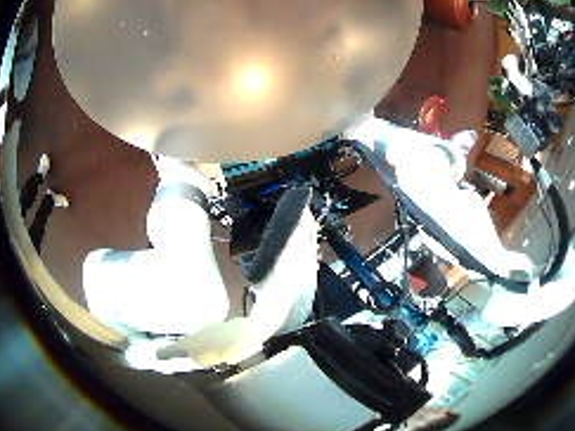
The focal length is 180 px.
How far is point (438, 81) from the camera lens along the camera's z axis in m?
1.203

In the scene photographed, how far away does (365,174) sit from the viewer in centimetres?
171.8

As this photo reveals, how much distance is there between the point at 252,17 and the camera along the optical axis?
155mm

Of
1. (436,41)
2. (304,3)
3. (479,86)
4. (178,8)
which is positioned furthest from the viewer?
(479,86)

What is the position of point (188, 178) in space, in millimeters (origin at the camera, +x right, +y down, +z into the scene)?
(-169, -48, 289)

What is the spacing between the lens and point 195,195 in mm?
272

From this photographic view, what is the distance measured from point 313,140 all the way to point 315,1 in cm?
28.0

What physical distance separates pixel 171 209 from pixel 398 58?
22.43 inches

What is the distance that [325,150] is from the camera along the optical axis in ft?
1.503

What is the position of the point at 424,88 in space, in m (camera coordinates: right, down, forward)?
(1.487, -1.223, 1.214)

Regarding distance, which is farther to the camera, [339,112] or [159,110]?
[339,112]

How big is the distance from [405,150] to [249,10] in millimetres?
378

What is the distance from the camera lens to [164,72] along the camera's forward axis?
0.180 meters

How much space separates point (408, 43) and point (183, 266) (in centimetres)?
63.0

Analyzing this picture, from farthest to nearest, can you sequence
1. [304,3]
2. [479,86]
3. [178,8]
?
[479,86]
[304,3]
[178,8]

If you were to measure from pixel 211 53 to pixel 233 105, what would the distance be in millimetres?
91

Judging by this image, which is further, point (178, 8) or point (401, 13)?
point (401, 13)

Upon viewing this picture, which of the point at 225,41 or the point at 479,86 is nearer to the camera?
the point at 225,41

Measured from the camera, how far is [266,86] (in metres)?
0.243

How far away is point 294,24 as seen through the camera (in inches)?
6.92

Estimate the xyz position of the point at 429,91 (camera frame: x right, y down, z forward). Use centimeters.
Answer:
(161.0, -124.5, 125.8)

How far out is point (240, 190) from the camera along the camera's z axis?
18.05 inches

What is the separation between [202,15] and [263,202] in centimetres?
44.5
